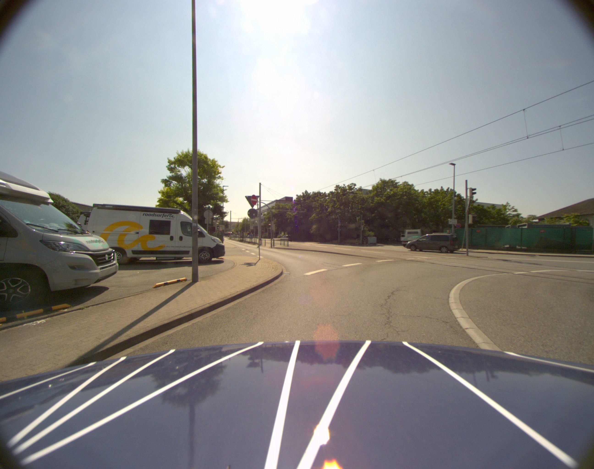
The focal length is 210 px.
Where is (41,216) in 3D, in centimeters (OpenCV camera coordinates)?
(-572, -46, 465)

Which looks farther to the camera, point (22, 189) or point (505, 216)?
point (505, 216)

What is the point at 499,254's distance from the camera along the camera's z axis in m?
17.9

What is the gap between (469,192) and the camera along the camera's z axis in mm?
14772

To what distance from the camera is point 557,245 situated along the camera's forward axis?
17.7 m

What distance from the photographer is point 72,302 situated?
4521 millimetres

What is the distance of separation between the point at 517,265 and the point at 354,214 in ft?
85.3

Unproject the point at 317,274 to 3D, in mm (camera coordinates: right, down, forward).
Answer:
(842, 1628, 9169)

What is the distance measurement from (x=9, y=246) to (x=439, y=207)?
165 feet

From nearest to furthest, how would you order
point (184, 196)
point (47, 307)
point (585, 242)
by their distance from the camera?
point (47, 307)
point (585, 242)
point (184, 196)

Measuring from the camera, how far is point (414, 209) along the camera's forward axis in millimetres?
39089

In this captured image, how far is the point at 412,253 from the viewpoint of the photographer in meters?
19.9

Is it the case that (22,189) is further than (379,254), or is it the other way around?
(379,254)

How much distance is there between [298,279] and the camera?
321 inches

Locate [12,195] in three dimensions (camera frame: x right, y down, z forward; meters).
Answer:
(-5.47, -0.79, 4.00)

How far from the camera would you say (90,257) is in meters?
4.47

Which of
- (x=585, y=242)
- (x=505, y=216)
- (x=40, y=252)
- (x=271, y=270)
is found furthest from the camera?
(x=505, y=216)

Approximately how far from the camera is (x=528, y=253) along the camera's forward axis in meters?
18.3

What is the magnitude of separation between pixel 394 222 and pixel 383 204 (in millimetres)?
3534

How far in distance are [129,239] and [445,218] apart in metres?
45.9

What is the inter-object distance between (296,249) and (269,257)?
7.61 m

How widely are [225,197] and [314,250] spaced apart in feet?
64.8

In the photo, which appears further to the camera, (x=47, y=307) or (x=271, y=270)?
(x=271, y=270)
